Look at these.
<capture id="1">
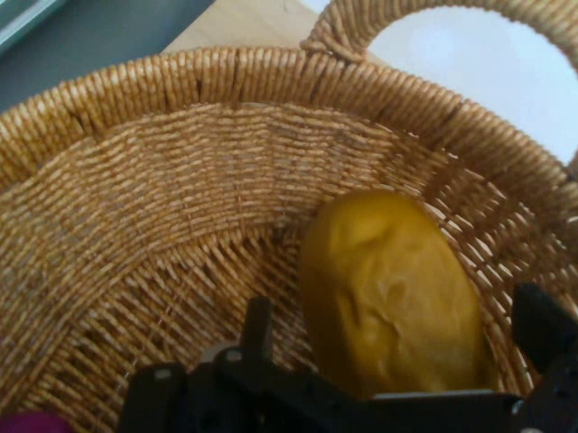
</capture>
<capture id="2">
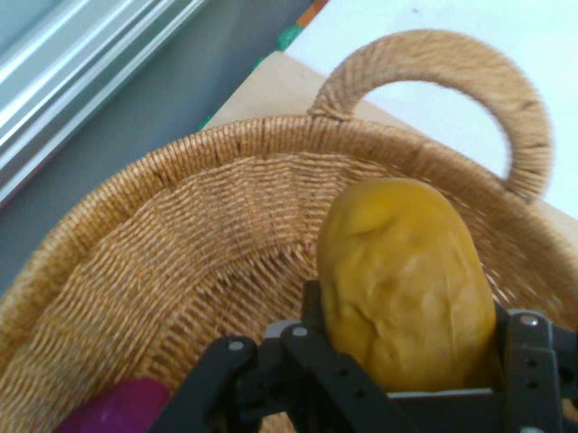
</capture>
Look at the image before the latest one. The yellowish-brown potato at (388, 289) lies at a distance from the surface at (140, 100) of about 10 centimeters.
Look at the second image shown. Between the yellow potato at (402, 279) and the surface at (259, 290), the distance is 17 centimeters.
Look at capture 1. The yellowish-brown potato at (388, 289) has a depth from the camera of 18 centimeters.
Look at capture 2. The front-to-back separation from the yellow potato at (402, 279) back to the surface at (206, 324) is 15 centimeters.
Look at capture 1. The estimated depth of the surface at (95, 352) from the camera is 21 centimeters.
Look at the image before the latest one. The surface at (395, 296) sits 17 centimeters from the camera.
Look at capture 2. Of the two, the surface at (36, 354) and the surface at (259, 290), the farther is the surface at (259, 290).
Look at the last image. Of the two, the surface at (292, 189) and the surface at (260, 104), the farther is the surface at (260, 104).
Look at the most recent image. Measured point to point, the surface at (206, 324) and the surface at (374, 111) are 17 centimeters apart.
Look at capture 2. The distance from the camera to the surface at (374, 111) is 34 centimeters.
